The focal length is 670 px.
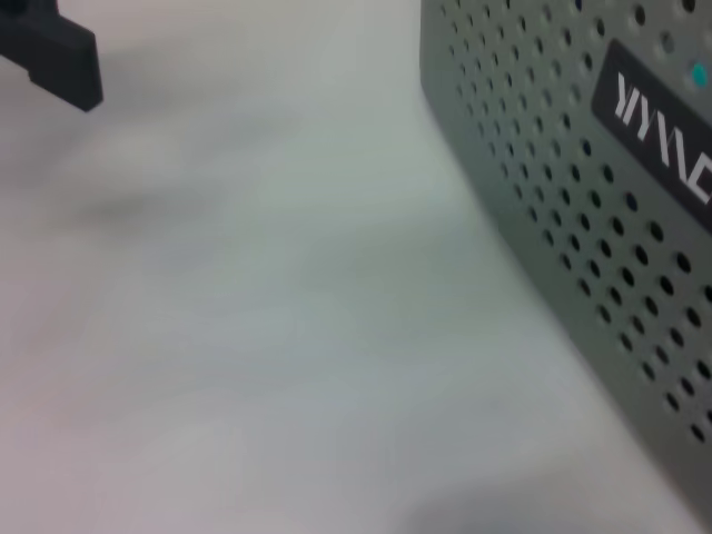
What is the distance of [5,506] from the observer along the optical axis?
0.215 meters

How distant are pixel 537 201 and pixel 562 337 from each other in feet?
0.202

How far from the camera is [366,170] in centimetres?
28.8

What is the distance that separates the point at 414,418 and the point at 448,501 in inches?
1.12

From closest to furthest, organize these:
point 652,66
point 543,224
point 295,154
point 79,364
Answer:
1. point 652,66
2. point 543,224
3. point 79,364
4. point 295,154

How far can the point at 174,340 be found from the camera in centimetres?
24.6

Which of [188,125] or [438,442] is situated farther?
[188,125]

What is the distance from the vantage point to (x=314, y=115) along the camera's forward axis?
1.002 ft

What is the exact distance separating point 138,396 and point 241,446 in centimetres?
4.2

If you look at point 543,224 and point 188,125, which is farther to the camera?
point 188,125

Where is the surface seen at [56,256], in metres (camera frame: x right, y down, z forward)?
(-0.120, -0.005, 0.267)

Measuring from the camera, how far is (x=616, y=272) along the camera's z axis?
18.1 cm

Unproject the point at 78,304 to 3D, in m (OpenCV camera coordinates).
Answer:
(-0.107, 0.013, 0.255)

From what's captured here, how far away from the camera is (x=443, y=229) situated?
0.270m

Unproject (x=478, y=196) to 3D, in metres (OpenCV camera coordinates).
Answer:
(0.044, -0.027, 0.254)

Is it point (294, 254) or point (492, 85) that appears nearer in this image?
point (492, 85)

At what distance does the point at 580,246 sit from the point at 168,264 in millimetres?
155

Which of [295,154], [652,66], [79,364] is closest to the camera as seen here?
[652,66]

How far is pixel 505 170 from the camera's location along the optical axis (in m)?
0.222

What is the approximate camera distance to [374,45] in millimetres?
330

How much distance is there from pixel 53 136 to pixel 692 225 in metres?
0.264

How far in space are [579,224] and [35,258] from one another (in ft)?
0.670

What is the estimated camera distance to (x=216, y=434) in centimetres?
22.7
